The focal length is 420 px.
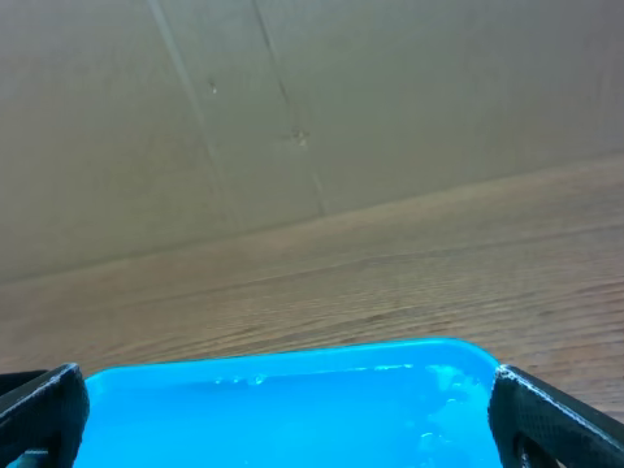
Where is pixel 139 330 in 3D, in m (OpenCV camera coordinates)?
(-0.217, 0.122, 0.518)

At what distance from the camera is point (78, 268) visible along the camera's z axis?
2.638 feet

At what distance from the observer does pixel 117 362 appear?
0.469 m

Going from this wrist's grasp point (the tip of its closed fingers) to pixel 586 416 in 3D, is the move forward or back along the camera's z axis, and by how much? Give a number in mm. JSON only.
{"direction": "back", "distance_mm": 24}

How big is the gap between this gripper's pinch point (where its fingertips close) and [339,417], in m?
0.238

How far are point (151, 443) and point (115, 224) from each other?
51.5cm

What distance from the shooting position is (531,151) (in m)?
0.559

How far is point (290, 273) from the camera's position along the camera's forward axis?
526 mm

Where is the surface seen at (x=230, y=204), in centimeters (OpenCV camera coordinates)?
(-13.4, -4.8, 68.7)

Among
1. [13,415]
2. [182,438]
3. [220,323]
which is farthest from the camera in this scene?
[220,323]

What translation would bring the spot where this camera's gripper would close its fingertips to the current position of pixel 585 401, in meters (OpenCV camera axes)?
(0.175, 0.069, 0.175)

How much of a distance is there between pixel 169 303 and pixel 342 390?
1.030 ft

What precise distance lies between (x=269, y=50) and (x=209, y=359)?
40.2 centimetres

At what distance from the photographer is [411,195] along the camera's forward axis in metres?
0.619

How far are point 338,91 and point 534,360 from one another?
40.4cm

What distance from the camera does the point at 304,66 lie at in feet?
1.850

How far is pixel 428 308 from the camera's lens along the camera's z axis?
391 millimetres

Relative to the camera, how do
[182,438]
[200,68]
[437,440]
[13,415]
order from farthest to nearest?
[200,68], [182,438], [437,440], [13,415]

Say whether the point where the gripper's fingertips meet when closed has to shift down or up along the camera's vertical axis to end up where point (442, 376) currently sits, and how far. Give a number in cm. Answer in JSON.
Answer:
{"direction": "down", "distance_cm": 7.0}

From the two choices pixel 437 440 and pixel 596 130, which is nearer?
pixel 437 440

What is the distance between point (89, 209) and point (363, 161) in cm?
51.2

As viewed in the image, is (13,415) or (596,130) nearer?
(13,415)

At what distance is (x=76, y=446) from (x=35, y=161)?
2.635 ft

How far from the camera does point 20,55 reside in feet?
2.090

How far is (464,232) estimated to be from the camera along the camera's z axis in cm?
48.8

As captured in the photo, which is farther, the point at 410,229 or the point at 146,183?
the point at 146,183

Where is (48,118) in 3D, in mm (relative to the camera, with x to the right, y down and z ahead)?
(-446, -195, 683)
